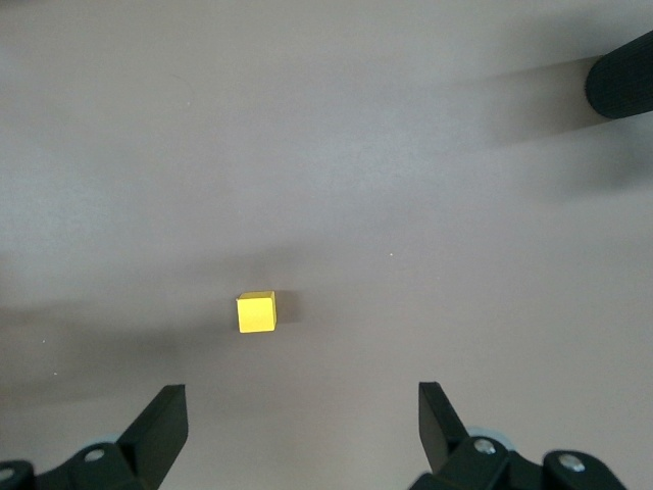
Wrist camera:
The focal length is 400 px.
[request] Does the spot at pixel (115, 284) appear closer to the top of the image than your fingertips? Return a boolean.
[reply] true
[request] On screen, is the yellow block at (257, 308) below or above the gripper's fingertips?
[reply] above
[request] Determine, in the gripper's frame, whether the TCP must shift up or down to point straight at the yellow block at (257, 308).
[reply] down
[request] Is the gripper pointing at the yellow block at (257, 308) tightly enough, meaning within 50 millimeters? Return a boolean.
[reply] false
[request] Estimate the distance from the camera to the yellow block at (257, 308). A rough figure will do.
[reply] 564 millimeters
